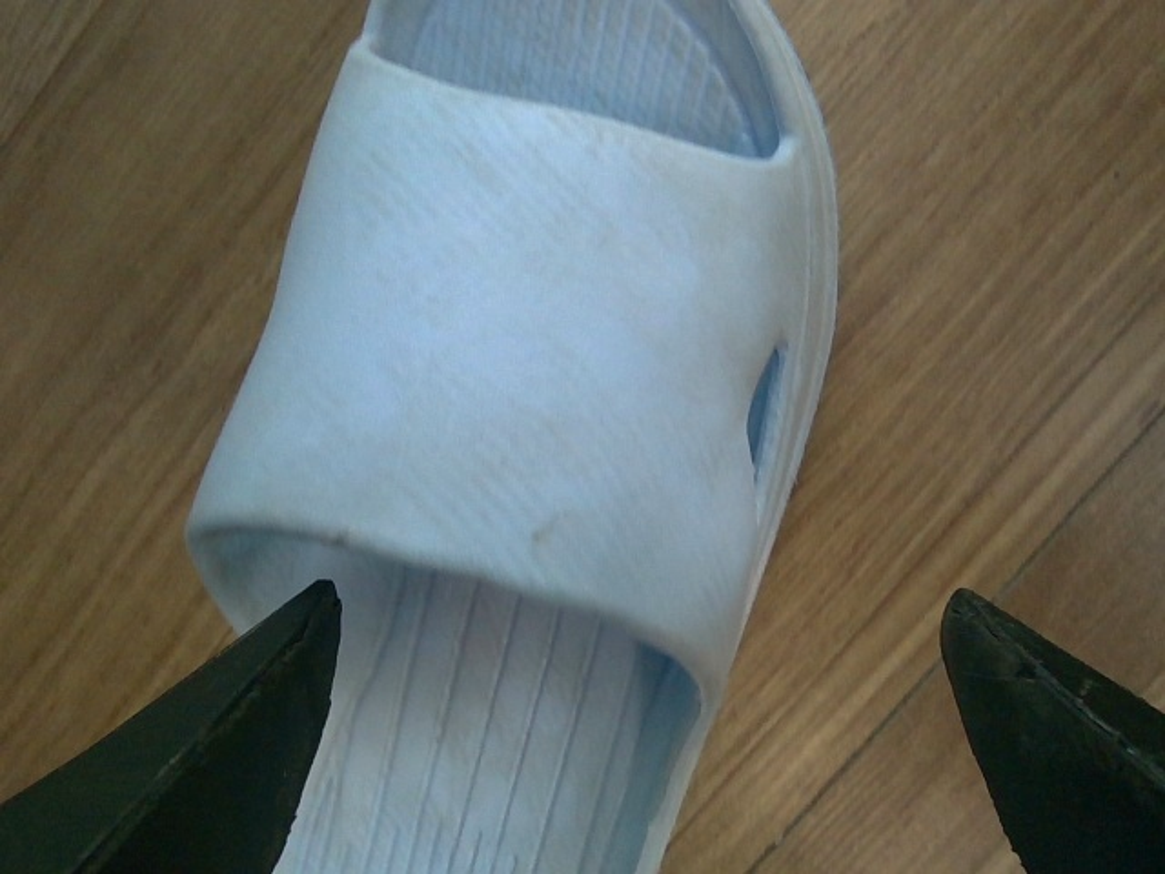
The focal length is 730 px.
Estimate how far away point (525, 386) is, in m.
0.093
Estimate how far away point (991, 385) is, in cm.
14.0
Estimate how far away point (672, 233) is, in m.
0.103
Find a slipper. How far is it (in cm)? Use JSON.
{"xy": [526, 365], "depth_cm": 9.4}
